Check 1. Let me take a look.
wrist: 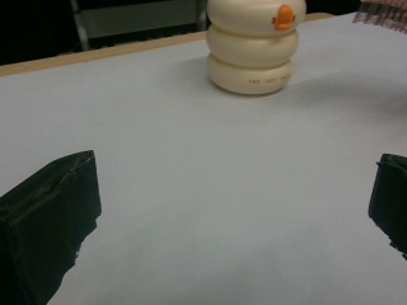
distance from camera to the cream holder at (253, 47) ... 27.3 cm
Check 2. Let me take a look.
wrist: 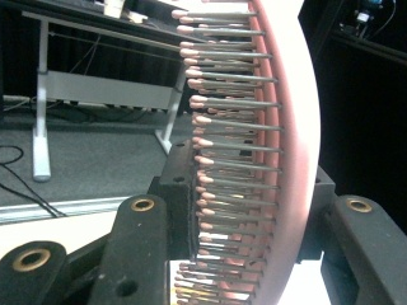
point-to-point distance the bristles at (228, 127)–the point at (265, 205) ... 2.5 cm
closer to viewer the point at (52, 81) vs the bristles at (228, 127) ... the bristles at (228, 127)
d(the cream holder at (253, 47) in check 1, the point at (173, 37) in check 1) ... 28.8 cm
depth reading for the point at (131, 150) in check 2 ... 171.7 cm
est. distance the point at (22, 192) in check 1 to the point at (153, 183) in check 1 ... 14.4 cm
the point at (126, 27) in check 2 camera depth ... 92.2 cm
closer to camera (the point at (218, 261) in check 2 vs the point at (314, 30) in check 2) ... the point at (218, 261) in check 2
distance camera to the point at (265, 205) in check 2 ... 7.7 cm
